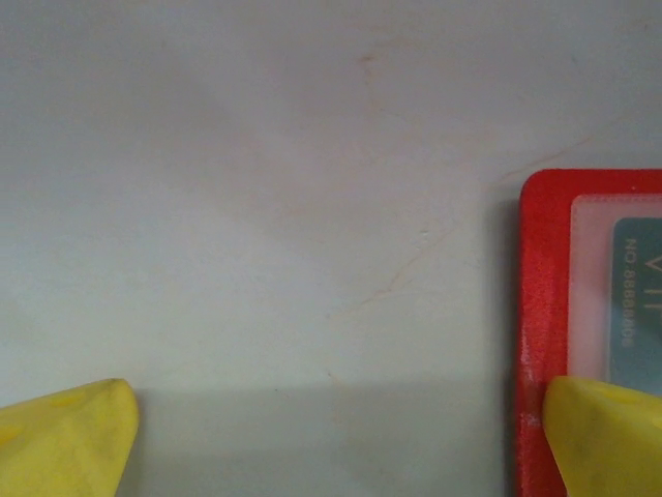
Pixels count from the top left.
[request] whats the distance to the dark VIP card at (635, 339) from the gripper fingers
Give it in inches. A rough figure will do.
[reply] 3 inches.
